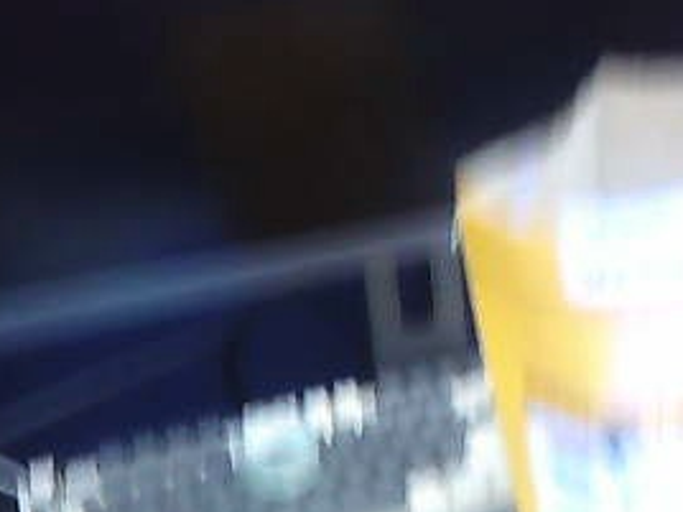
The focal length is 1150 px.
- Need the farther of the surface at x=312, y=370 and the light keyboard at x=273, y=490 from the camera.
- Probably the surface at x=312, y=370.
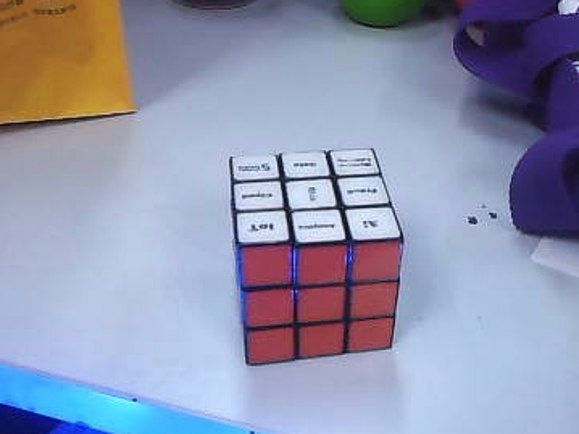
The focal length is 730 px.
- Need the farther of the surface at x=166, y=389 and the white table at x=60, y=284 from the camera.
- Probably the white table at x=60, y=284.
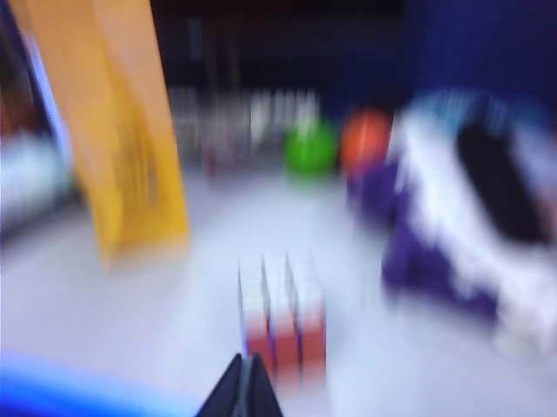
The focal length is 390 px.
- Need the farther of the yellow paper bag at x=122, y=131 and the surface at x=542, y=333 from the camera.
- Probably the yellow paper bag at x=122, y=131.
